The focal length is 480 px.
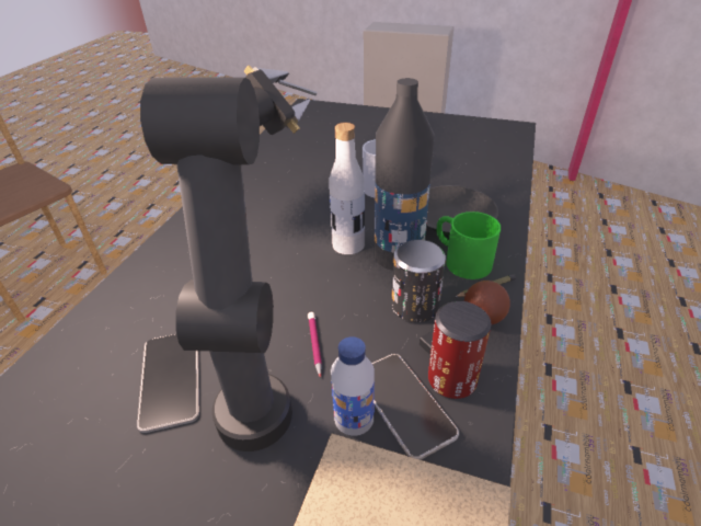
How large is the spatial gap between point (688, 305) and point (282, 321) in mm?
1981

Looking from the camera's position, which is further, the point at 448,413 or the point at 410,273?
the point at 410,273

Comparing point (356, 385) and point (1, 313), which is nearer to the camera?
point (356, 385)

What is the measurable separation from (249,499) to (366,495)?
0.525ft

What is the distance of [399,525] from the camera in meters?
0.433

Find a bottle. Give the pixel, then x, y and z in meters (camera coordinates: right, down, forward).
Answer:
(402, 173), at (0.077, -0.133, 0.710)

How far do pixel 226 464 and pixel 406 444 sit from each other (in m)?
0.217

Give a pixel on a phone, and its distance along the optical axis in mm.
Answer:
[168, 385], 649 mm

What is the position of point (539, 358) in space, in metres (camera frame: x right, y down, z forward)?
(0.715, 0.363, 1.810)

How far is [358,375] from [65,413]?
40.3 centimetres

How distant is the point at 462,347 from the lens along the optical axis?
0.562 meters

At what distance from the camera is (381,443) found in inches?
23.06

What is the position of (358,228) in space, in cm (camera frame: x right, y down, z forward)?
(1.4, -6.1, 84.3)

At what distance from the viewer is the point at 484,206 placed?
3.110ft

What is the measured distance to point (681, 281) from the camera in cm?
212.2

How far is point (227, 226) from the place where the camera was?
0.435 m

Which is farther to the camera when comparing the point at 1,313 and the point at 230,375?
the point at 1,313

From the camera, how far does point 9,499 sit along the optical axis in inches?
21.42

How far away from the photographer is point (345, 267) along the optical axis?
2.764 feet
